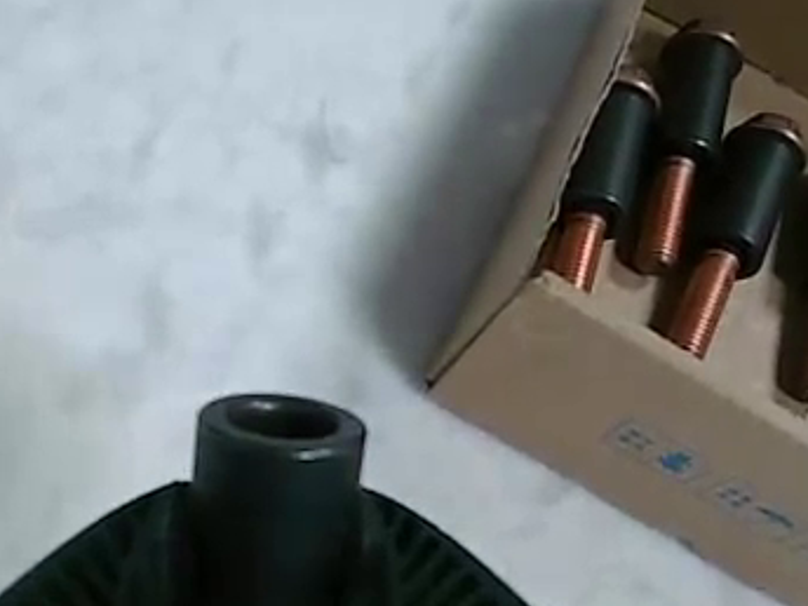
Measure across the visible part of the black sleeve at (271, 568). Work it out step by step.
Real size ≈ 2.0 cm
Edges: (190, 564), (359, 574)
Apparent size = √((359 - 190)² + (574 - 564)²) = 169 px
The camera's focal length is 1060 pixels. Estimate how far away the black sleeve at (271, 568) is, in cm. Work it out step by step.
Distance = focal length × real size / apparent size = 1060 × 2.0 / 169 = 12.5 cm
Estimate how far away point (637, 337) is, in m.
0.182
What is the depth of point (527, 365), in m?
0.201
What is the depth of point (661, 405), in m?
0.190
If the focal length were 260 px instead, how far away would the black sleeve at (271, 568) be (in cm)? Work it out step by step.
Distance = focal length × real size / apparent size = 260 × 2.0 / 169 = 3.1 cm
